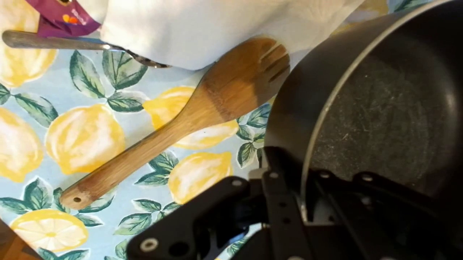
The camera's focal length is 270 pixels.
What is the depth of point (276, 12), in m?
0.20
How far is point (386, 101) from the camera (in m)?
0.20
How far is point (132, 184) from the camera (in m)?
0.29
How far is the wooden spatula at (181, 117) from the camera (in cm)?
27.0
